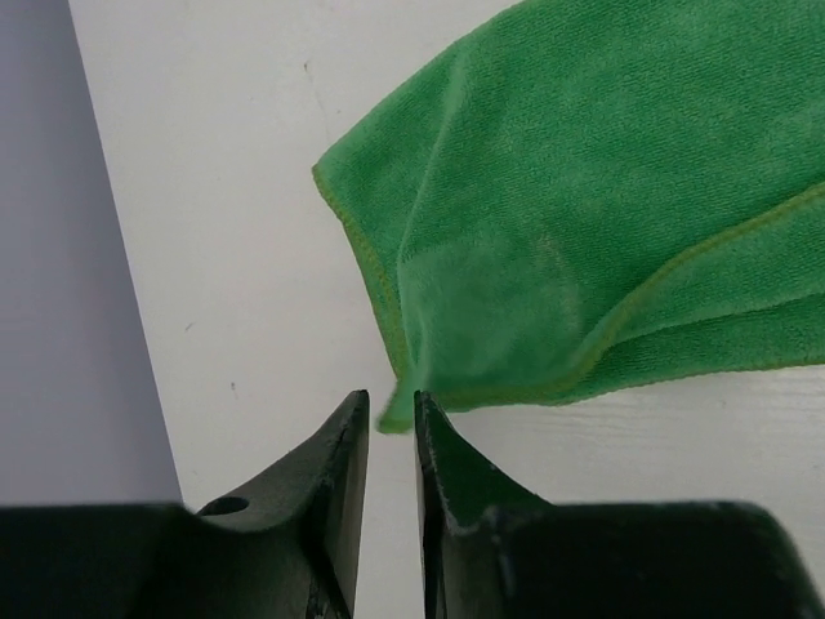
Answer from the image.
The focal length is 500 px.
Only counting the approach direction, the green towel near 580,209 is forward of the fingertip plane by 0.062 m.
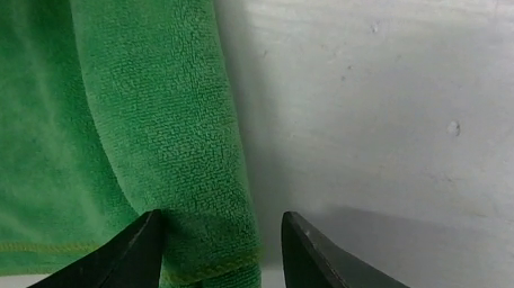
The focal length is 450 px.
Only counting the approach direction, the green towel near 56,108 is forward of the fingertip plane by 0.056 m.
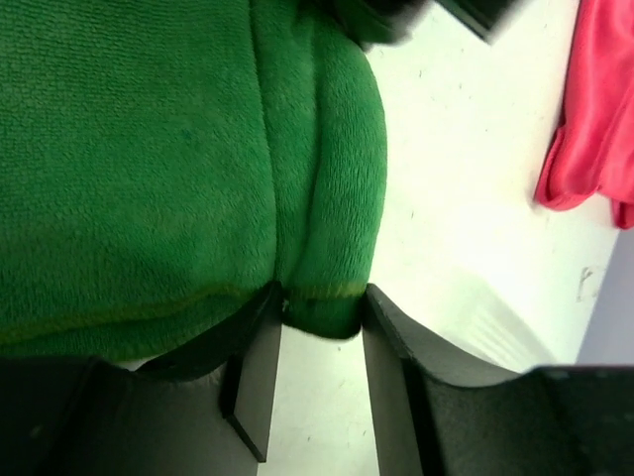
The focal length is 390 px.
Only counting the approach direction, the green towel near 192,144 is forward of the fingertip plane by 0.017 m.
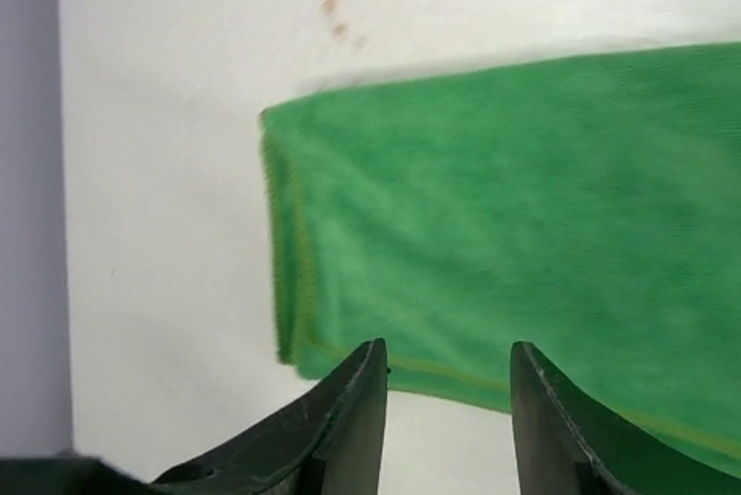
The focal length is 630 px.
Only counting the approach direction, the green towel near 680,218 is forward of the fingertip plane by 0.072 m.
